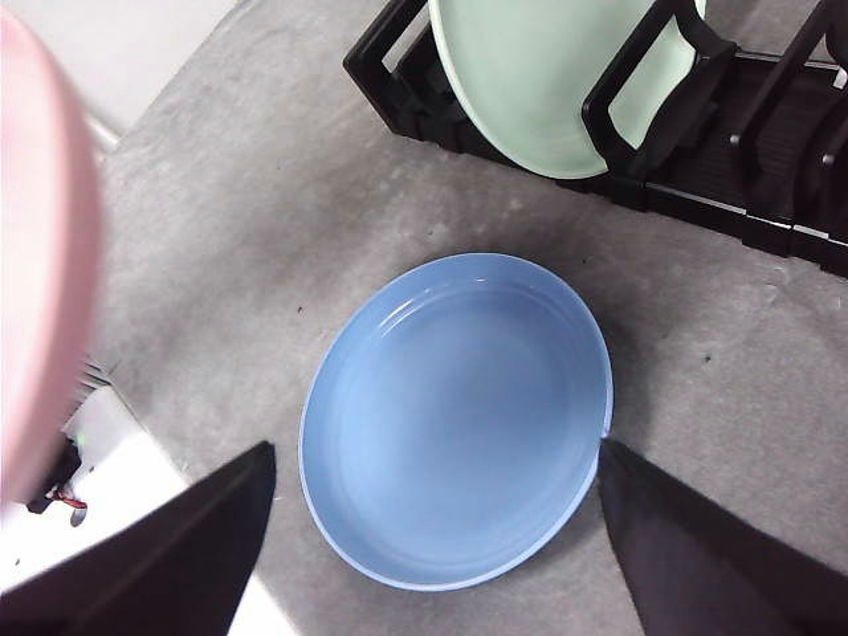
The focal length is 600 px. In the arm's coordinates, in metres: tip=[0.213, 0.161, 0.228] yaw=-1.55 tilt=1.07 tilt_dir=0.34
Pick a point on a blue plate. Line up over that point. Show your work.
Blue plate: pixel (457, 418)
Going straight down, the gripper lands at: (656, 611)
Error right in the image ~ -0.092 m
Error up in the image ~ 0.108 m
Image right, in the arm's axes = (cos(yaw), sin(yaw)) = (cos(-1.55), sin(-1.55)) = (0.021, -1.000)
Image up, in the arm's axes = (-sin(yaw), cos(yaw)) = (1.000, 0.021)
Move = error right * image right + error up * image up = -0.092 * (0.021, -1.000) + 0.108 * (1.000, 0.021) = (0.106, 0.094) m
Target = tip + move = (0.213, 0.161) + (0.106, 0.094) = (0.319, 0.255) m
Distance to move = sqrt(0.106**2 + 0.094**2) = 0.142 m
Lined up to begin with (within 0.02 m)? 0.142 >= 0.02, so no
